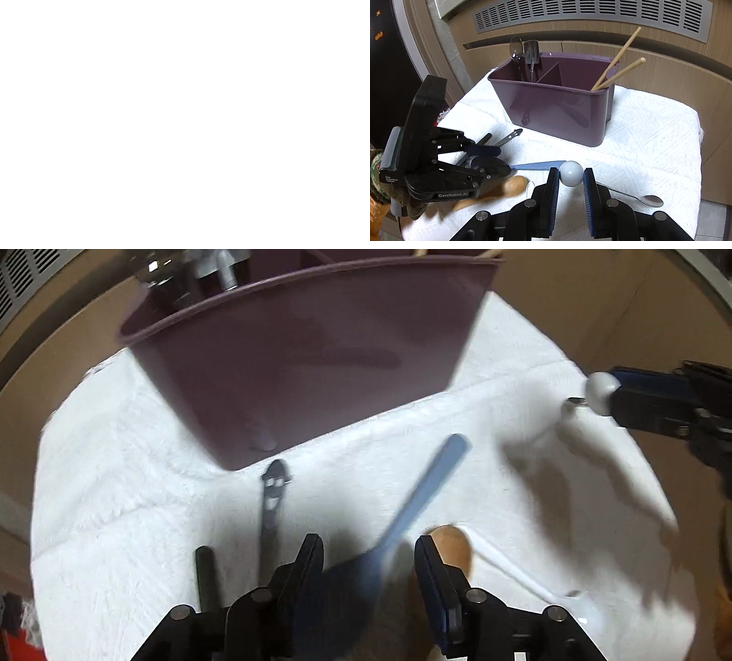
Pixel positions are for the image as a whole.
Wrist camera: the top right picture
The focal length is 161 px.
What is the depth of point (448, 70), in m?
0.466
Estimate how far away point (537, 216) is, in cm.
7.1
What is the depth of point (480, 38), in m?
0.386
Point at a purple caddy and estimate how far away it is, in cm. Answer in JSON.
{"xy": [556, 107], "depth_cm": 19.6}
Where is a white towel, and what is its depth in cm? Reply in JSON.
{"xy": [650, 136], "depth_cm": 23.3}
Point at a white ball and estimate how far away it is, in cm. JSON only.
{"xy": [570, 173], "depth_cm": 11.4}
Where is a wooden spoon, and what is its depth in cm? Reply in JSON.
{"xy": [496, 192], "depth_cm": 18.9}
